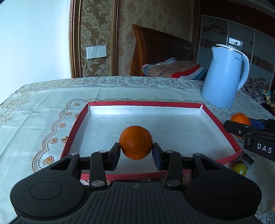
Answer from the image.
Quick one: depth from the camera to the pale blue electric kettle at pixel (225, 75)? 36.5 centimeters
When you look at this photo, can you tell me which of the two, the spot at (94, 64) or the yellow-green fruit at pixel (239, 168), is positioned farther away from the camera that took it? The spot at (94, 64)
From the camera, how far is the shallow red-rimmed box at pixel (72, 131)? 21.4 centimeters
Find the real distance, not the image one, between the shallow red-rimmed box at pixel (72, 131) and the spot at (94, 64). 79.6 centimeters
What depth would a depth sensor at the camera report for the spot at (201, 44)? 291.2 centimeters
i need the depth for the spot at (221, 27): 226.8 centimeters
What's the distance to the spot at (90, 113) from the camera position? 30.6 centimeters
